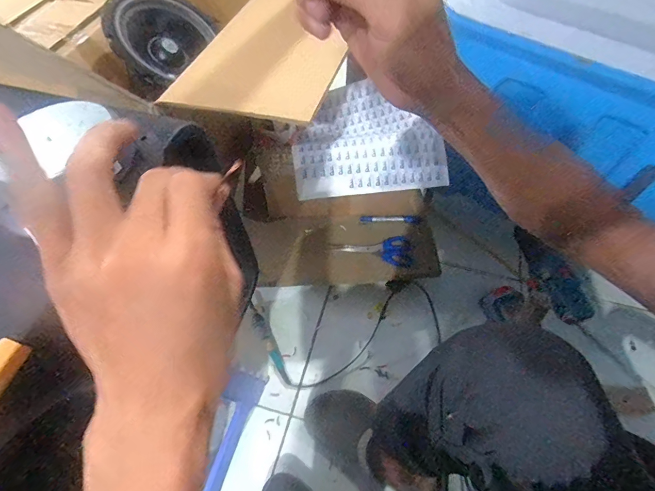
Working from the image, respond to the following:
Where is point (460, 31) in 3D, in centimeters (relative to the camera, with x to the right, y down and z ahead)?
(18.8, -30.2, 53.6)

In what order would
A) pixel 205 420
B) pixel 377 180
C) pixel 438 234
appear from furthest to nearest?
1. pixel 438 234
2. pixel 377 180
3. pixel 205 420

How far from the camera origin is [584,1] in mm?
432

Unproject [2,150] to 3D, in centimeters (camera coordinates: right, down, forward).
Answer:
(-12.7, -3.7, 14.8)

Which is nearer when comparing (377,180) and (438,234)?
(377,180)

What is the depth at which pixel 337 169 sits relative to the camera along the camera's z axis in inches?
24.68

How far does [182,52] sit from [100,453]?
0.665 meters

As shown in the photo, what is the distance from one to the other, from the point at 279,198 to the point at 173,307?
60.4 cm

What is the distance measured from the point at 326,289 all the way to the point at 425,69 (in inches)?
22.77

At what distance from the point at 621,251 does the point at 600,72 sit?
0.927 feet

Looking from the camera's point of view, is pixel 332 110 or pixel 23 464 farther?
pixel 332 110

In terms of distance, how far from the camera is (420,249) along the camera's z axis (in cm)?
78.7

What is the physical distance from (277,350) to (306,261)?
0.183 metres

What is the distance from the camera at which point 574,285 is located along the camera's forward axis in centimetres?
58.0

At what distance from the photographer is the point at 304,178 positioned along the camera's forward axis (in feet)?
2.058

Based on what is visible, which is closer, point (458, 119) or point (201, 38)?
point (458, 119)

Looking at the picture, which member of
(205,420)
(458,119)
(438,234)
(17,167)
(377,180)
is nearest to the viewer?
(17,167)

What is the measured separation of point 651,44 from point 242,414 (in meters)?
0.770

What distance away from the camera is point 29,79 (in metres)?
0.701

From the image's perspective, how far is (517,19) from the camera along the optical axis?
49.2 centimetres

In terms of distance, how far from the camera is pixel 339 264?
2.535 ft

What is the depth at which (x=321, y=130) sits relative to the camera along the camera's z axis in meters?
0.719

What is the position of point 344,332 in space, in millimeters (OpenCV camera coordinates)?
(35, 175, 761)
